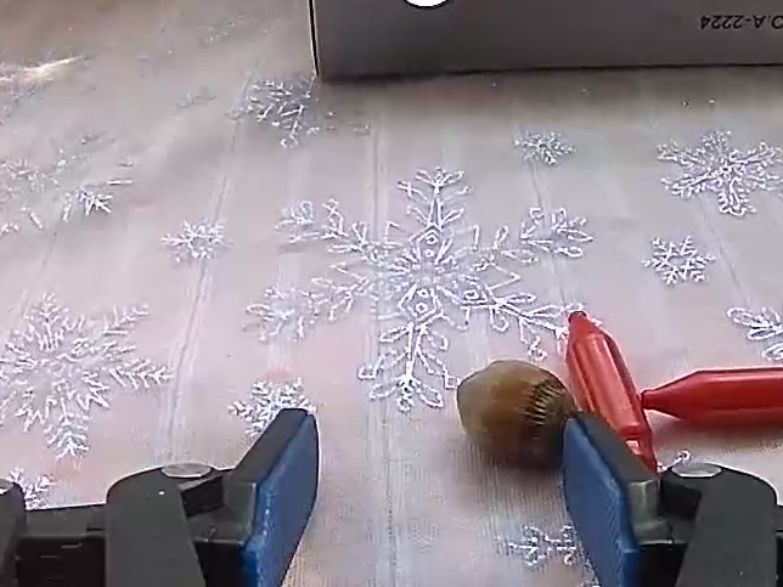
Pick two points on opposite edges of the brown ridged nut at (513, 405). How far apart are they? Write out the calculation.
True size ≈ 2.0 cm
Edges: (496, 461), (527, 363)
Size in pixels = √((527 − 496)² + (461 − 363)²) = 103 px
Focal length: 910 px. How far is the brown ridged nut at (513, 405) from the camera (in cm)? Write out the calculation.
Distance from the camera = focal length × true size / size in pixels = 910 × 2.0 / 103 = 17.7 cm
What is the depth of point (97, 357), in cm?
19.7
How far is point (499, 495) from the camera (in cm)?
16.8
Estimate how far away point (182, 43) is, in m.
0.332
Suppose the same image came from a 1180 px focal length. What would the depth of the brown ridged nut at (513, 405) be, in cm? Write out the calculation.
Distance from the camera = focal length × true size / size in pixels = 1180 × 2.0 / 103 = 22.9 cm
